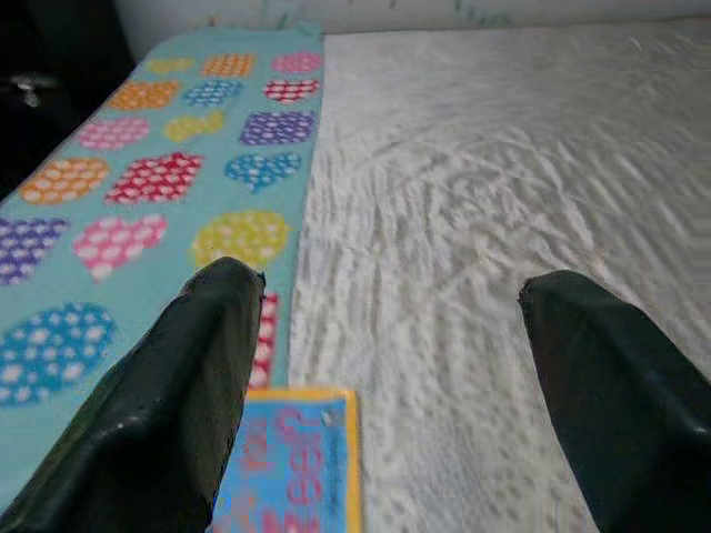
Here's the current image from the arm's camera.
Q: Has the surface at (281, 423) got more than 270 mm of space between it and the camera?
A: Yes
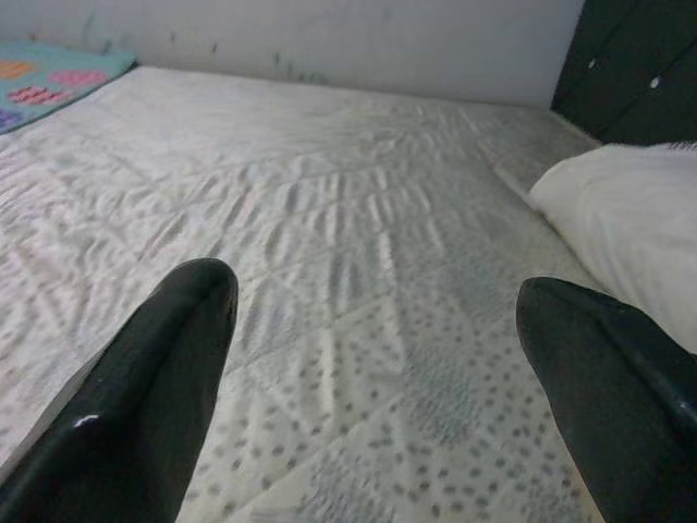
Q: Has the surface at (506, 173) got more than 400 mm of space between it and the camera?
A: Yes
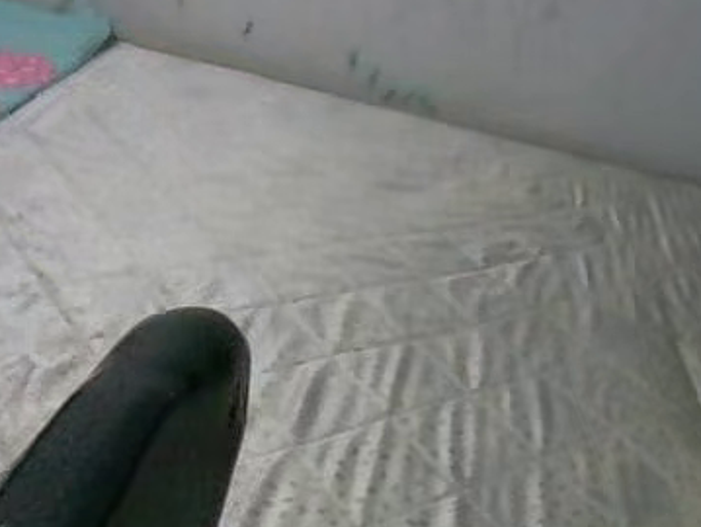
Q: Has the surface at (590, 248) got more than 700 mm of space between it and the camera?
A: Yes
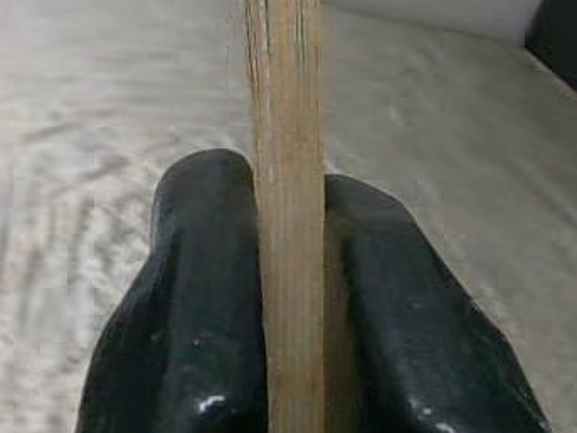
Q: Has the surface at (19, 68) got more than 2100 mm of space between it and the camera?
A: No
